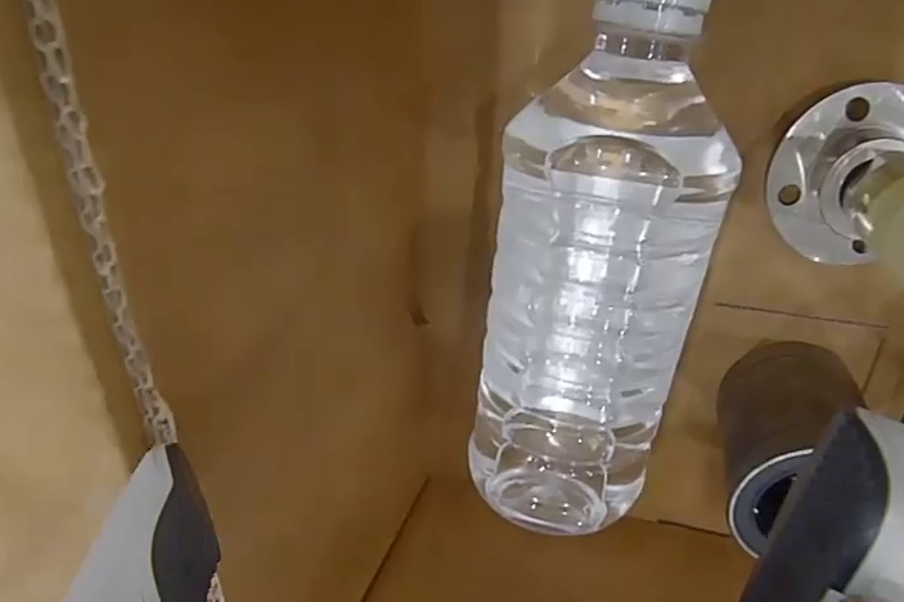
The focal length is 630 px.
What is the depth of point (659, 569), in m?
0.277
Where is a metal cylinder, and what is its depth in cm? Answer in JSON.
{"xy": [783, 396], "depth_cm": 21.5}
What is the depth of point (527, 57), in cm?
21.3
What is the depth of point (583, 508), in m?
0.234
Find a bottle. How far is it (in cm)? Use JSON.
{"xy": [623, 170], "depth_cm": 17.6}
